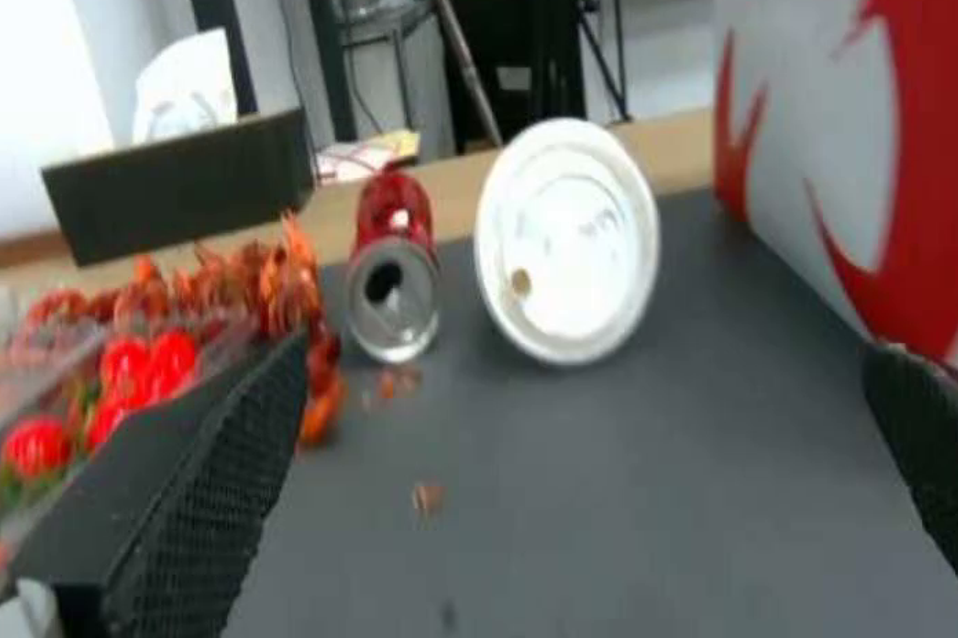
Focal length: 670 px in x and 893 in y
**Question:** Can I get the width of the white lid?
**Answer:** About 92 mm across.

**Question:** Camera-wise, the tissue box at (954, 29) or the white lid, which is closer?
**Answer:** Going with the tissue box.

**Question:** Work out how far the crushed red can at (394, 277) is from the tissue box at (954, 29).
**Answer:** 287 mm or so.

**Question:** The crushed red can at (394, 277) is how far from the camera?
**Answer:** About 396 mm.

